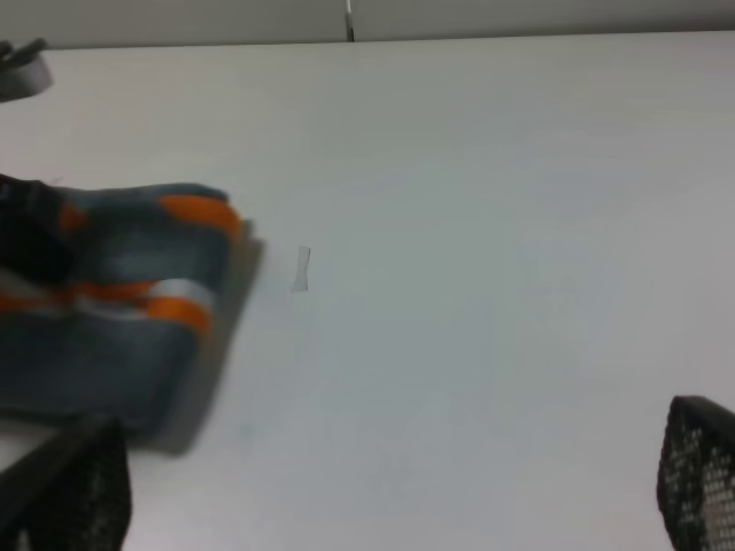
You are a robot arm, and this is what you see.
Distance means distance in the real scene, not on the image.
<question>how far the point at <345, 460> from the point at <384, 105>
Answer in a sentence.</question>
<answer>I'd say 322 mm.</answer>
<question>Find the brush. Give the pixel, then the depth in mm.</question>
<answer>I don't see any brush in this image.</answer>
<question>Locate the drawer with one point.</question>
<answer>I can't tell, because I don't see any drawer.</answer>
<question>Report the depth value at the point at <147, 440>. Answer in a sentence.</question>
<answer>That's 405 mm.</answer>
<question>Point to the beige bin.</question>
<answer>I don't see a beige bin.</answer>
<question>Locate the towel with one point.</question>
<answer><116, 311></answer>
